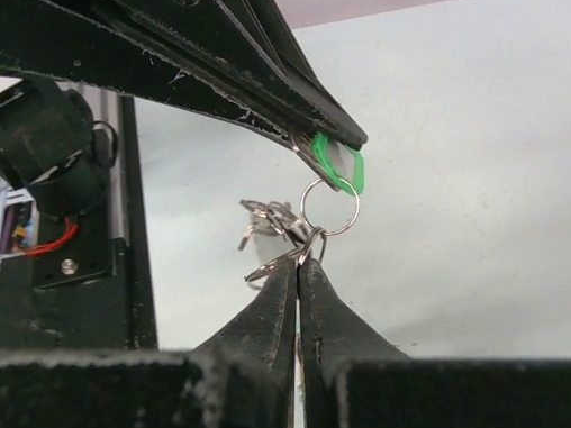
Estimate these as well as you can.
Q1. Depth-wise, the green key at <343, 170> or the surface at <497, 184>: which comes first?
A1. That's the green key at <343, 170>.

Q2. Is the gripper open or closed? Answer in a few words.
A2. Closed on a green-edged item

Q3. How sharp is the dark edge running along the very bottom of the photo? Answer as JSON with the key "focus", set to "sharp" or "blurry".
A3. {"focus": "blurry"}

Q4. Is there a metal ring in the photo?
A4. Yes, a thin metal ring is visible near the gripper's tip.

